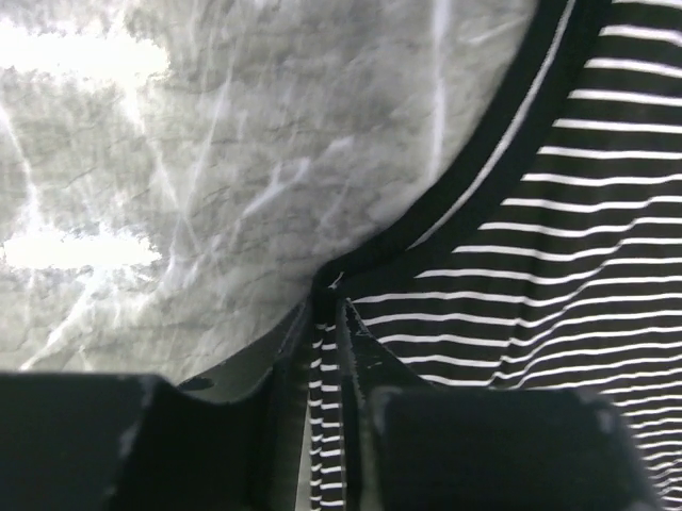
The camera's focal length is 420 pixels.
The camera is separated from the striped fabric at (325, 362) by 164 millimetres.
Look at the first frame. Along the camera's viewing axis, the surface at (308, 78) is 121 millimetres out.
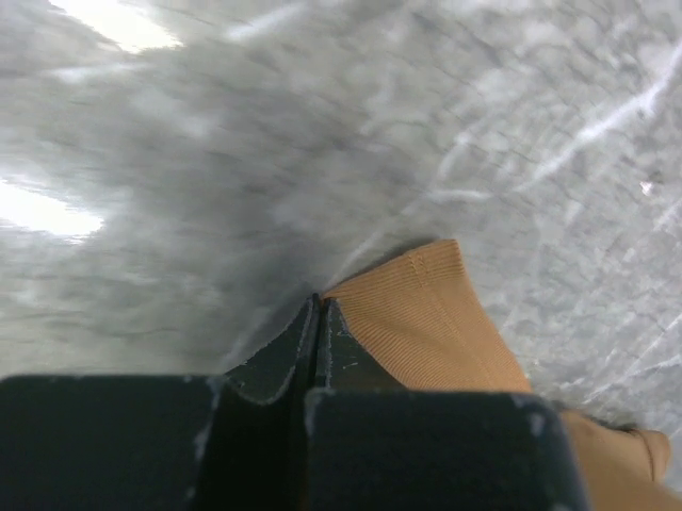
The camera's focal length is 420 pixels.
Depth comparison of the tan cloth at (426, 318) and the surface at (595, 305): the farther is the surface at (595, 305).
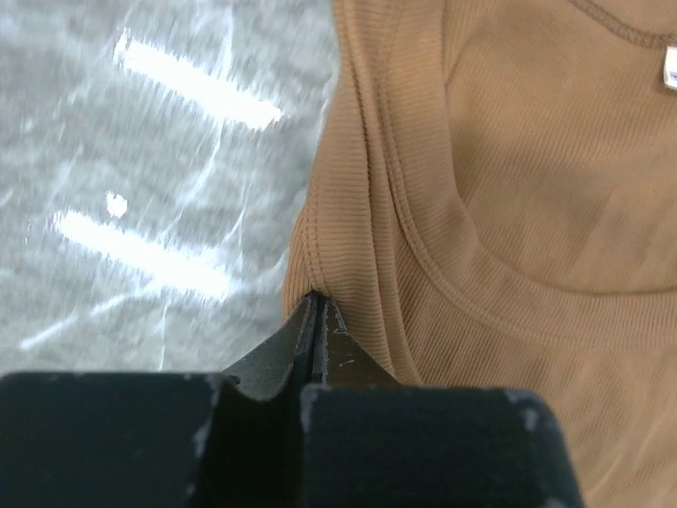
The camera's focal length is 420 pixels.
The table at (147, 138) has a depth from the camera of 137 millimetres.
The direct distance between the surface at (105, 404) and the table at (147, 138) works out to 124 millimetres.
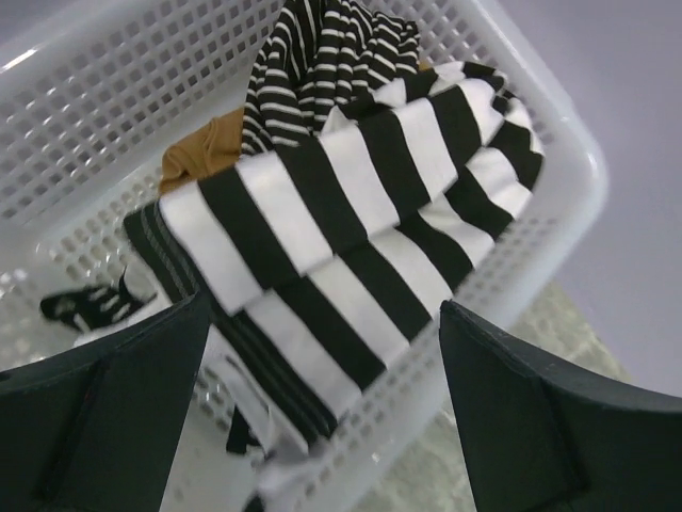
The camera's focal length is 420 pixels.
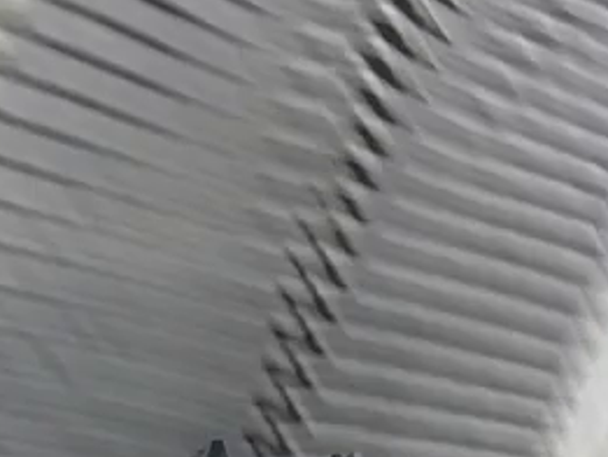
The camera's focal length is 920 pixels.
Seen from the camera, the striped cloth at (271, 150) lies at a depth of 253 millimetres.
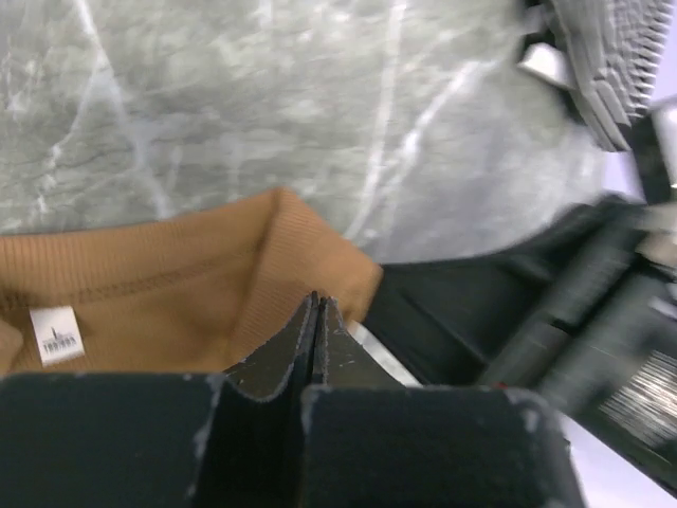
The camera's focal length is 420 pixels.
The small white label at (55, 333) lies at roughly 124 millimetres from the camera.
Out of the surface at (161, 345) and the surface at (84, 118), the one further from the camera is the surface at (161, 345).
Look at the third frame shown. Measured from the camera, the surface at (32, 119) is 132 millimetres away.
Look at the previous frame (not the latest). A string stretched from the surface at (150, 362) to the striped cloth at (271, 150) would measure 66 millimetres.
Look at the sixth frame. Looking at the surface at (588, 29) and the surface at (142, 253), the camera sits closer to the surface at (142, 253).
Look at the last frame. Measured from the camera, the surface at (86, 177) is 128 millimetres away.
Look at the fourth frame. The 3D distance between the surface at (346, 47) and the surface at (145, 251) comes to 166 millimetres.
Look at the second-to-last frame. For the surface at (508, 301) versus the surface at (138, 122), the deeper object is the surface at (508, 301).
